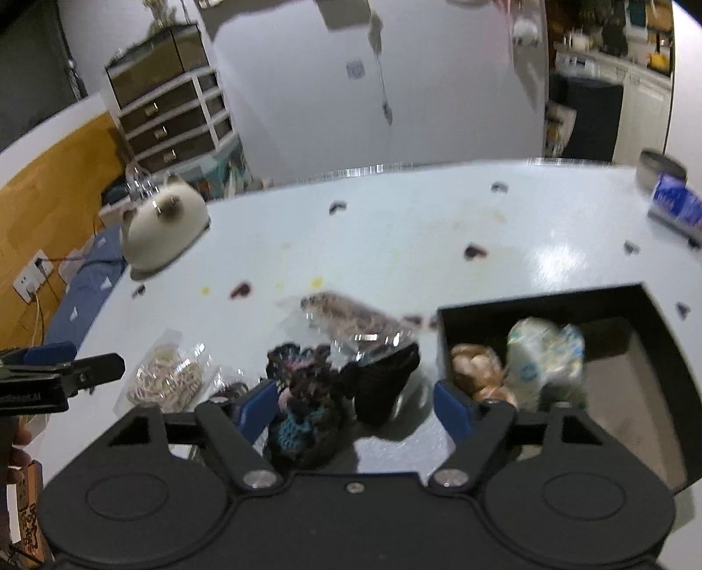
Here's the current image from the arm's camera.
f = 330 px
Prompt: Estimate the distance between the camera and the pale printed pouch near (544, 355). Report lengths in meters.
Response: 0.203

Prompt: So how far away from us is the spot at (338, 203) in this picture (meters)?
Response: 0.498

Prompt: What is the depth value of the spot at (385, 390) (meters)?
Response: 0.234

